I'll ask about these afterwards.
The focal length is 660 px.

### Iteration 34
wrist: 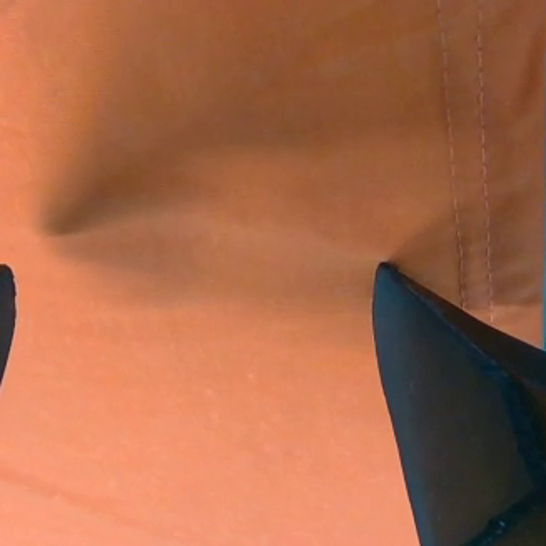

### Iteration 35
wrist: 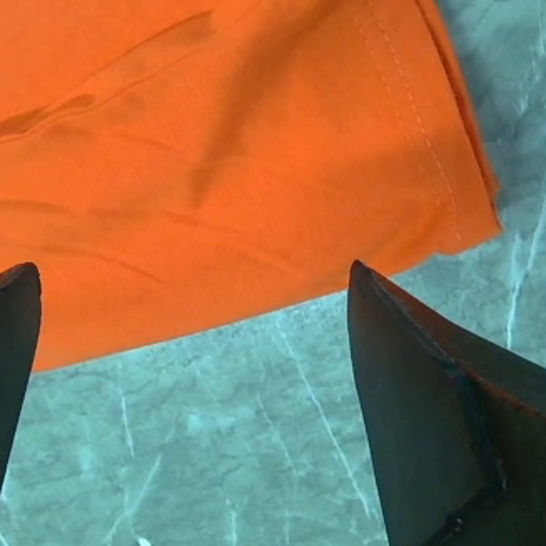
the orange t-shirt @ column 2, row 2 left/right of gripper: Left
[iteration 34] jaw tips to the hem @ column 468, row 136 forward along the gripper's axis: 0.7cm
